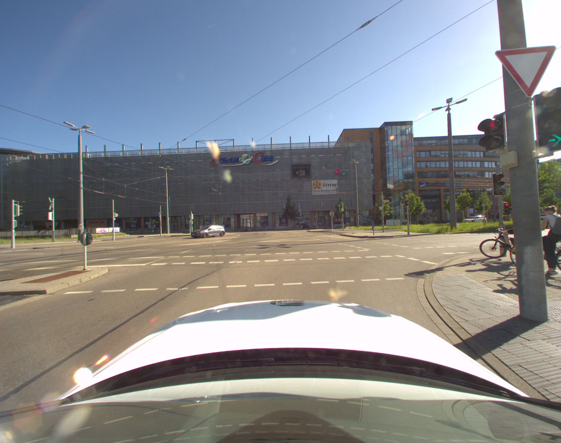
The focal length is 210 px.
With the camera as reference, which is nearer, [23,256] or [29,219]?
[23,256]

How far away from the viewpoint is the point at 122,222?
59.4 m

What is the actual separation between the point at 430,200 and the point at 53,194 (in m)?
110

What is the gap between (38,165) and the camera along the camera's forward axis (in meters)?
59.8

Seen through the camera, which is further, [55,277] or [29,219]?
[29,219]

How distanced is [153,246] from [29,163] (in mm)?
79472

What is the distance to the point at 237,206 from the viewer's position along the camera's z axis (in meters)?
58.1

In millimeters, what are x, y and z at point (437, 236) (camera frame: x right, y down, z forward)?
(12058, 1240, 16480)

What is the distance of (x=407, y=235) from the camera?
17673 mm

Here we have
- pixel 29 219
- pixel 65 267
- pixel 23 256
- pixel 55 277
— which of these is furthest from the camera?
pixel 29 219

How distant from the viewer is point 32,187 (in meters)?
59.7

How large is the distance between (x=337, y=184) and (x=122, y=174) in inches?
2380

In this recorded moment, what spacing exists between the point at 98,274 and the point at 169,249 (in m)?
6.44

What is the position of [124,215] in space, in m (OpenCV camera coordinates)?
(-44.69, -1.24, 58.70)

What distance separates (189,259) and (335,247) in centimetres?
746

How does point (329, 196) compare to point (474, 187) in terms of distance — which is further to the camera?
point (474, 187)

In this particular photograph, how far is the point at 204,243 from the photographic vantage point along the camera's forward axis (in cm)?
1588

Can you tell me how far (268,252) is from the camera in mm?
10338

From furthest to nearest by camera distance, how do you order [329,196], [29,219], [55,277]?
1. [29,219]
2. [329,196]
3. [55,277]

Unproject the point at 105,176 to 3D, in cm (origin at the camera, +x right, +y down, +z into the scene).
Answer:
(-5684, -1377, 6686)

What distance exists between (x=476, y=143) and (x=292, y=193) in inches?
2144

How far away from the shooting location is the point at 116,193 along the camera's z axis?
59.4m

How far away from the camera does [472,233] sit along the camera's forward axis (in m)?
18.2
